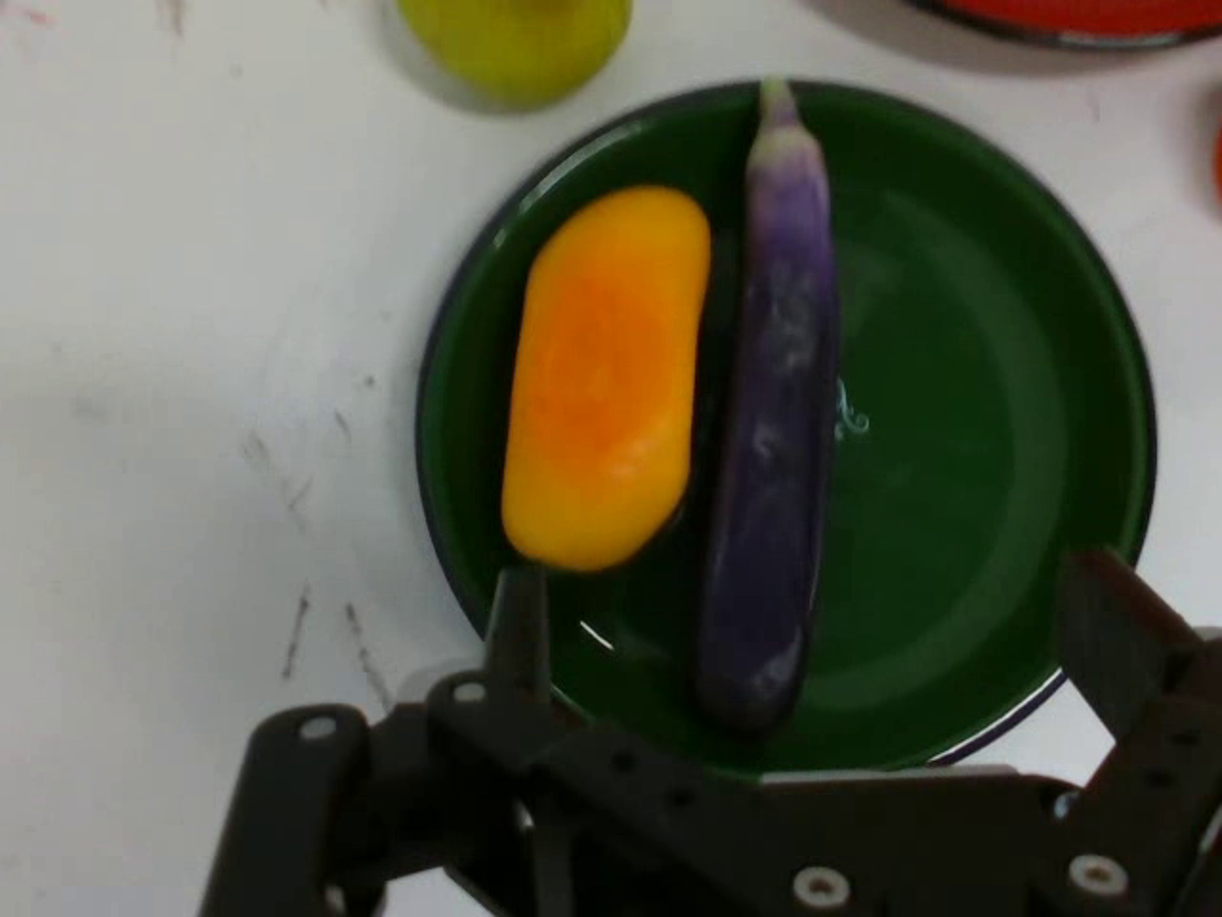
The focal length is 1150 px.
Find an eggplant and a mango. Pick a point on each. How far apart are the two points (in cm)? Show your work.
Eggplant: pixel (774, 423), depth ≈ 33.5 cm
Mango: pixel (606, 375), depth ≈ 33.4 cm
Offset in the image plane ≈ 5.1 cm
Depth offset = 33.5 − 33.4 = 0.1 cm
Total distance = √(offset in the image plane² + depth offset²) = √(5.1² + 0.1²) = 5.1 cm
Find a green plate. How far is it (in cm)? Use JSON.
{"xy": [993, 480], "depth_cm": 36.7}
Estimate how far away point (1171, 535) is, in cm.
36.8
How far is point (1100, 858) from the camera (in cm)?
9.6
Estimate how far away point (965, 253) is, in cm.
37.6
